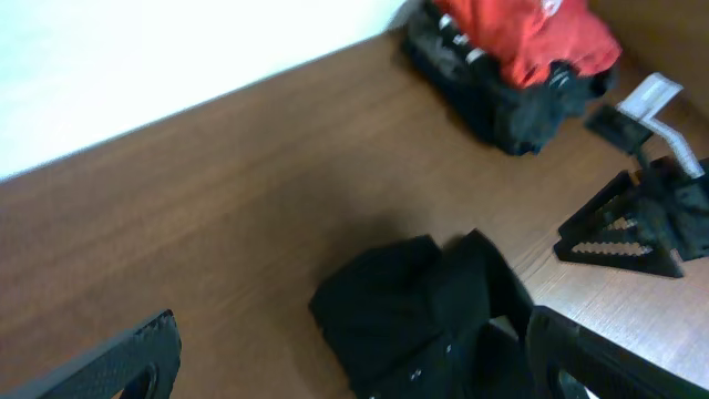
Question: What's the approach distance from the fingertips to the black garment @ [404, 308]?
Answer: about 18.5 centimetres

Question: right of the claw: the black garment @ [404, 308]? True or false?
Answer: true

